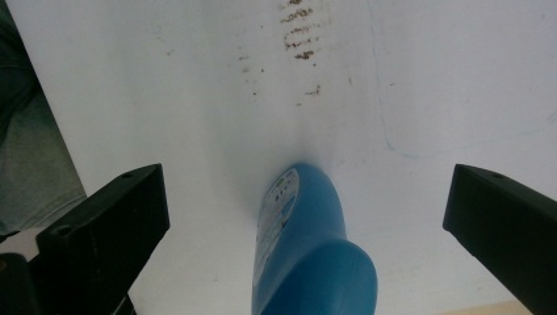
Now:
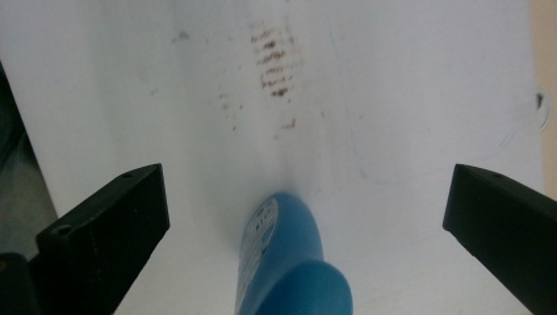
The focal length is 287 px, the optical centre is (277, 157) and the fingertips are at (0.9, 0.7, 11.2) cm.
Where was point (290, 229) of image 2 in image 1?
[312, 204]
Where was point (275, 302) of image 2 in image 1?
[296, 282]
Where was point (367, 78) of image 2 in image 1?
[402, 40]
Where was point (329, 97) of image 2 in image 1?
[358, 62]
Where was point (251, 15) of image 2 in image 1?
out of view
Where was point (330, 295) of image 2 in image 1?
[354, 279]
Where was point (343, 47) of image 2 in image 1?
[378, 5]
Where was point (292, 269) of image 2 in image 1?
[314, 249]
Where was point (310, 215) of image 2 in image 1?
[332, 189]
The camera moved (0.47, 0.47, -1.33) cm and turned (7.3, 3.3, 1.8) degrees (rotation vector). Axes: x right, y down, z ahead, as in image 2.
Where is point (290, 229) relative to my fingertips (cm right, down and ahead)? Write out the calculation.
Match in image 1: (312, 204)
Lens distortion: small
Without the rotation = (312, 204) rotated by (-7.3, -3.3, -1.8) degrees = (298, 241)
Shift in y = 241 - 229 = 12 px
Pixels from centre = 241 - 157 = 84 px
Depth = (focal length × move down - pixels from centre × move ahead) / shift = (287 × 0.47 - 84 × (-1.33)) / 12 = (134.89 - (-111.72)) / 12 = 246.61 / 12 = 20.6 cm
Right of the camera = (x - centre x) × depth / focal length = (290 - 277) × 20.6 / 287 = 0.9 cm
Down from the camera = (y - centre y) × depth / focal length = (229 - 157) × 20.6 / 287 = 5.2 cm
Offset = (right, down, depth) - fingertips = (0.9, 5.2, 20.6) - (0.9, 0.7, 11.2) = (0.0, 4.5, 9.4) cm
Between the fingers? no
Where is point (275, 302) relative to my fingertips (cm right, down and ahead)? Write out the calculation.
Match in image 1: (296, 282)
Lens distortion: small
Without the rotation = (296, 282) rotated by (-7.3, -3.3, -1.8) degrees = (285, 327)
Shift in y = 327 - 302 = 25 px
Pixels from centre = 327 - 157 = 170 px
Depth = (focal length × move down - pixels from centre × move ahead) / shift = (287 × 0.47 - 170 × (-1.33)) / 25 = (134.89 - (-226.1)) / 25 = 360.99 / 25 = 14.4 cm
Right of the camera = (x - centre x) × depth / focal length = (275 - 277) × 14.4 / 287 = -0.1 cm
Down from the camera = (y - centre y) × depth / focal length = (302 - 157) × 14.4 / 287 = 7.3 cm
Offset = (right, down, depth) - fingertips = (-0.1, 7.3, 14.4) - (0.9, 0.7, 11.2) = (-1.0, 6.6, 3.2) cm
Between the fingers? no
